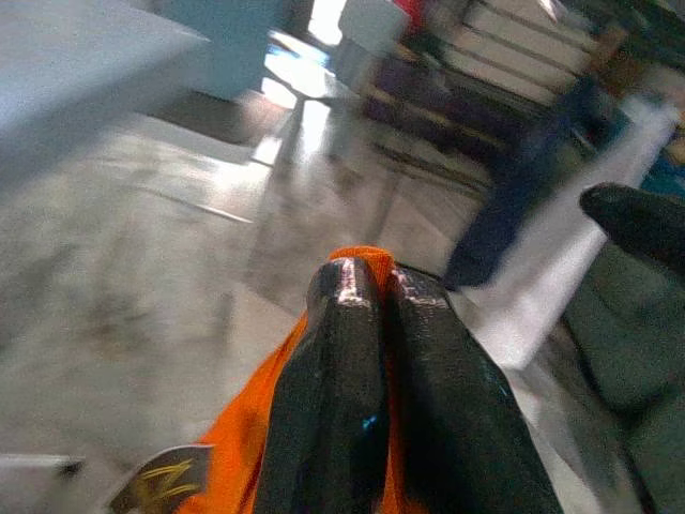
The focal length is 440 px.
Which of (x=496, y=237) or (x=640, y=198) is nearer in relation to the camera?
(x=640, y=198)

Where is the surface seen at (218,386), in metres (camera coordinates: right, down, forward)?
(-0.269, 0.272, 0.926)

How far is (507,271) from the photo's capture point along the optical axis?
963 millimetres

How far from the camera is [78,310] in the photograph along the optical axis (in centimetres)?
95.0

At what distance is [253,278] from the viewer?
1.19m

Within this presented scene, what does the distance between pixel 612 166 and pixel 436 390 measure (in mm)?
906

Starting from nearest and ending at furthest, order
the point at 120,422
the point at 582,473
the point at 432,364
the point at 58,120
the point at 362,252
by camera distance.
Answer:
the point at 432,364
the point at 362,252
the point at 58,120
the point at 120,422
the point at 582,473

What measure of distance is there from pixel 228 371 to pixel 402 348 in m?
0.96

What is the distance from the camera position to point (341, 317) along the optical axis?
0.228 feet

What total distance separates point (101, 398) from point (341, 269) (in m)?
0.94

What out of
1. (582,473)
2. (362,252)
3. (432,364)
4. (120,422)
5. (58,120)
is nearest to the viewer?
(432,364)

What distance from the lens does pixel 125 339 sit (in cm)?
93.5

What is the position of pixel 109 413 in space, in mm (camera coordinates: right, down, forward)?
(-455, 301, 839)

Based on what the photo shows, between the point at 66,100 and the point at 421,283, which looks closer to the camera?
the point at 421,283

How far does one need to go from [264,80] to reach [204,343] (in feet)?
2.05

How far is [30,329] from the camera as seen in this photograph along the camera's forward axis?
89.2cm

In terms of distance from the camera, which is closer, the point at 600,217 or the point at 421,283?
the point at 421,283

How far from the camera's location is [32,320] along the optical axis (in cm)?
90.4

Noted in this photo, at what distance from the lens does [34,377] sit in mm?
842

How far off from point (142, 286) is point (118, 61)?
0.83 meters

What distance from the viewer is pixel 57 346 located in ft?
2.91

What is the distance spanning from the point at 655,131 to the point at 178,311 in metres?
1.04

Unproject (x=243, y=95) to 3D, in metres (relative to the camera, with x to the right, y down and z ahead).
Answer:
(-0.240, -0.382, 1.024)
